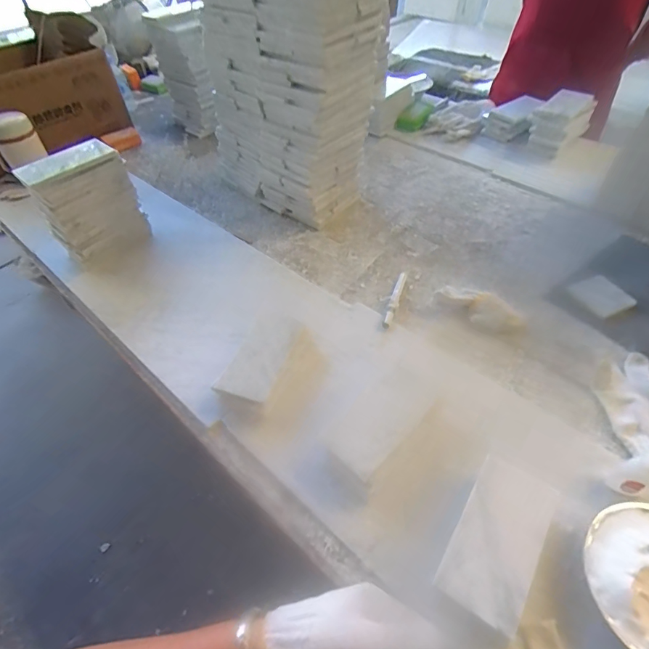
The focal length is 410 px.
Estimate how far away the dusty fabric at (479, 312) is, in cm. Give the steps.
Edges: (438, 289), (523, 327)
Actual span: about 15.4 cm
Span in pixels = sqrt((523 - 438)^2 + (327 - 289)^2) = 93 px
Depth = focal length * actual span / span in pixels = 410 * 15.4 / 93 = 67.9 cm
